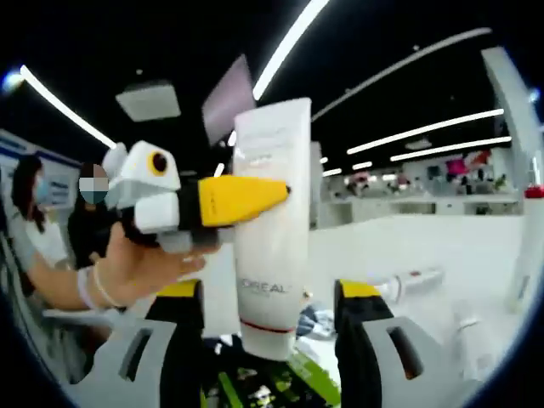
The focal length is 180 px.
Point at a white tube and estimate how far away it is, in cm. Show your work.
Position in the image: (273, 142)
Opposite edges: (234, 228), (307, 229)
Span in pixels = sqrt((307 - 234)^2 + (229 - 228)^2) = 73 px
Real span ≈ 4.3 cm
Depth = focal length * real span / span in pixels = 180 * 4.3 / 73 = 10.6 cm
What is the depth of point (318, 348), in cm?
11.5
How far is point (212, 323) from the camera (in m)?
0.164
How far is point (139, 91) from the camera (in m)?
1.639
